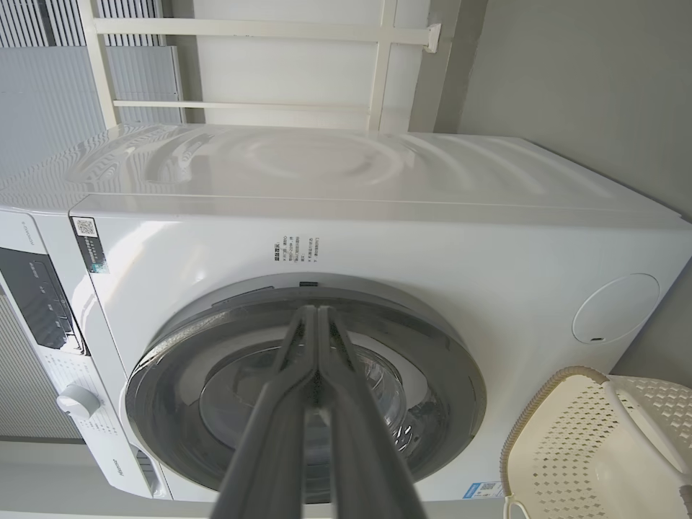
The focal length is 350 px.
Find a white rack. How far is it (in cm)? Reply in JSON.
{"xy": [385, 34], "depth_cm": 89.6}
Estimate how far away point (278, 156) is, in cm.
48.8
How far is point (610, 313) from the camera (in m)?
0.387
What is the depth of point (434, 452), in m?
0.461
